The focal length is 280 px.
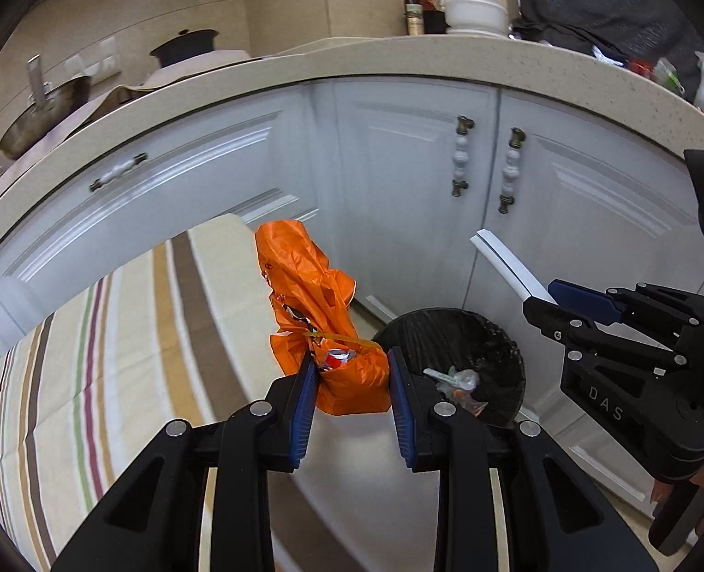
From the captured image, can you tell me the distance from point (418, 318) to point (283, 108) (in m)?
0.49

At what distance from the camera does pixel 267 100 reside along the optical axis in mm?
448

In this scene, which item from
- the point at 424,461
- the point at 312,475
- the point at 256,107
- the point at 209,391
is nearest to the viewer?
the point at 424,461

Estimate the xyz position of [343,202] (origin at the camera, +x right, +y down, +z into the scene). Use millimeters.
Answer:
(-20, -197, 655)

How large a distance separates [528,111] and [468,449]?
1.163ft

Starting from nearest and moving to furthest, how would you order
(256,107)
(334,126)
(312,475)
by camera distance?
(312,475) → (256,107) → (334,126)

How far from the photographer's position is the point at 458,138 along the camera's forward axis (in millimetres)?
310

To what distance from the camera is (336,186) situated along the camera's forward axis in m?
0.64

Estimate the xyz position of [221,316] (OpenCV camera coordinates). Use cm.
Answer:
(-11.3, 2.7, 22.8)

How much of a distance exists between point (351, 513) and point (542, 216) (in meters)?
0.38

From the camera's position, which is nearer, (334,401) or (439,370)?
(334,401)

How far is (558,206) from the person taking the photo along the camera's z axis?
27.8 cm

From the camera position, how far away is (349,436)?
0.15 meters

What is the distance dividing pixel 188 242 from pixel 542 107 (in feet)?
1.55

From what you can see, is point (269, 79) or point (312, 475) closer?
point (312, 475)

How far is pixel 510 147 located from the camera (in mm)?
268

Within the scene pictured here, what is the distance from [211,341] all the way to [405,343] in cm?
35.8

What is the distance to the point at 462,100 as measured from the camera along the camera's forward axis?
296 millimetres

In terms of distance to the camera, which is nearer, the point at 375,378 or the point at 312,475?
the point at 375,378

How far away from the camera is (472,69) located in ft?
0.78

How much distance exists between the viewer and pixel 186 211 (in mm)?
462

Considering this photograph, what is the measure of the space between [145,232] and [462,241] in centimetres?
56.5

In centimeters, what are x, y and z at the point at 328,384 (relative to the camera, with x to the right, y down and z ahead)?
(-0.9, 3.8, 10.6)
